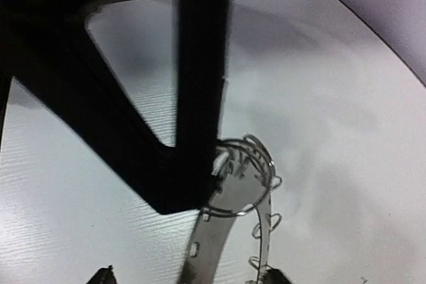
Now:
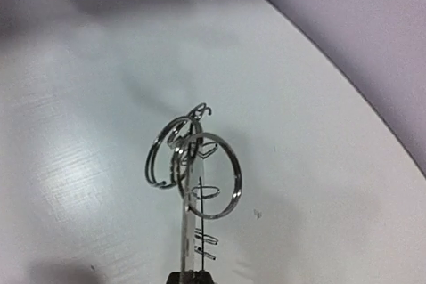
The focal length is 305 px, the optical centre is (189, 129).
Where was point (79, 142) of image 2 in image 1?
hidden
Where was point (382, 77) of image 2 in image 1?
out of view
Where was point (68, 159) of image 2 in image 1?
hidden
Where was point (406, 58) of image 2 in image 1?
out of view
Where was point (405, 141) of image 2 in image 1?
out of view
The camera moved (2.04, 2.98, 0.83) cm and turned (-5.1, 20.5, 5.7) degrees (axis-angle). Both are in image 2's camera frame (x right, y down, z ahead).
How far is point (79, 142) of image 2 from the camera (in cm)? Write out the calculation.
Same point in image 1: hidden, so can't triangulate
Depth by eye ≈ 32.3 cm
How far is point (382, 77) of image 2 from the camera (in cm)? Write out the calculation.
Same point in image 1: out of view, so can't triangulate
Depth by eye ≈ 47.0 cm
